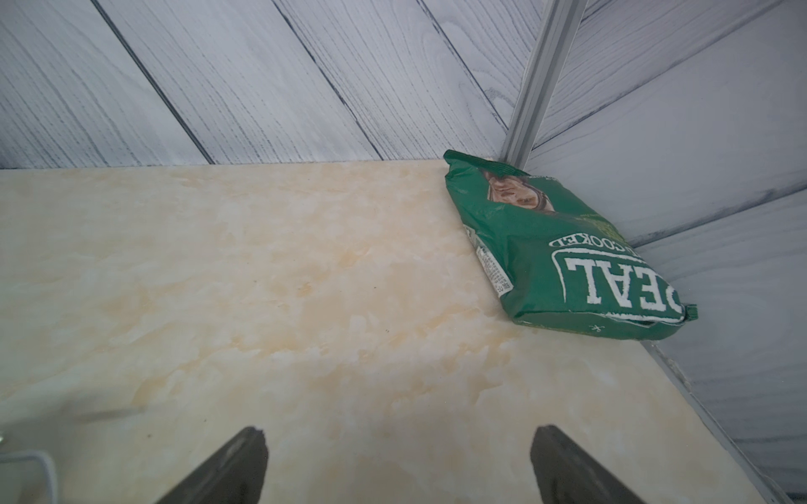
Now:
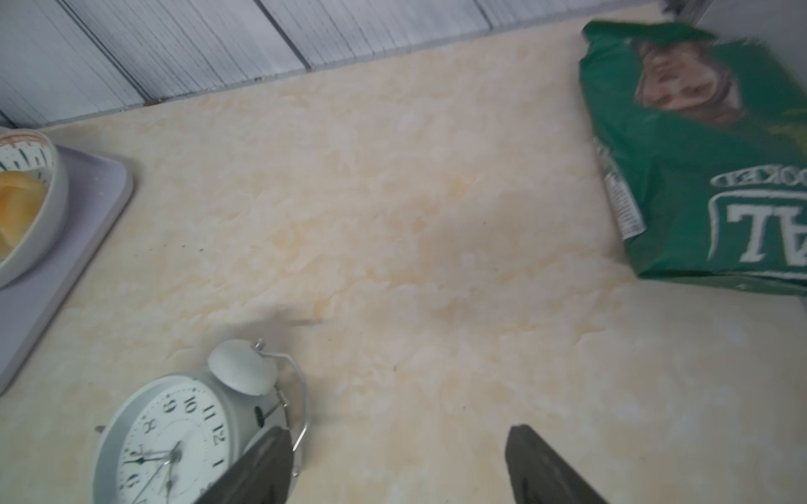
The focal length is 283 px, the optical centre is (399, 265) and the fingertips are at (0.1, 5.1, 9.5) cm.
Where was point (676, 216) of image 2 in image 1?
[531, 268]
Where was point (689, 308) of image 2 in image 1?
[565, 356]
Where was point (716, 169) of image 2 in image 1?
[550, 237]
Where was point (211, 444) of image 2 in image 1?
out of view
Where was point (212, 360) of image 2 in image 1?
out of view
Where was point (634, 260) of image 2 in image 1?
[510, 310]
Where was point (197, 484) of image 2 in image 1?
out of view
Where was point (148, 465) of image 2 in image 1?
out of view
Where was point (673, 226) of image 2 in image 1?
[531, 275]
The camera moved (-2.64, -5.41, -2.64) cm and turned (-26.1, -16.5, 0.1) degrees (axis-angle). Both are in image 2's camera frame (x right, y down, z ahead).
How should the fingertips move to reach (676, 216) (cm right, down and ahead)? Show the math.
In image 1: (531, 268)
Lens distortion: small
With the camera's turn undone = (531, 268) rotated by (26.1, 16.5, -0.1) degrees = (677, 113)
Parallax in y = 113 - 216 = -103 px
Pixels from centre = 113 - 265 = -152 px
Depth = (focal length * move down - pixels from centre * move ahead) / parallax = (283 * (-5.41) - (-152) * (-2.64)) / (-103) = (-1531.03 - 401.28) / (-103) = -1932.31 / (-103) = 18.8 cm
Right of the camera = (x - centre x) * depth / focal length = (676 - 399) * 18.8 / 283 = 18.4 cm
Down from the camera = (y - centre y) * depth / focal length = (216 - 265) * 18.8 / 283 = -3.3 cm
From the fingertips = (right, down, depth) - fingertips = (18.4, -3.3, 18.8) - (0.1, 5.1, 9.5) = (18.3, -8.4, 9.3) cm
Would closing now pinch that exact spot? no
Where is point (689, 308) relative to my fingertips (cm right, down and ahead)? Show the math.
In image 1: (565, 356)
Lens distortion: small
With the camera's turn undone = (565, 356) rotated by (26.1, 16.5, -0.1) degrees = (689, 228)
Parallax in y = 228 - 308 = -80 px
Pixels from centre = 228 - 265 = -37 px
Depth = (focal length * move down - pixels from centre * move ahead) / parallax = (283 * (-5.41) - (-37) * (-2.64)) / (-80) = (-1531.03 - 97.68) / (-80) = -1628.71 / (-80) = 20.4 cm
Right of the camera ≈ 21.0 cm
Down from the camera ≈ 2.8 cm
From the fingertips = (right, down, depth) - fingertips = (21.0, 2.8, 20.4) - (0.1, 5.1, 9.5) = (20.9, -2.3, 10.9) cm
Would closing now pinch that exact spot? no
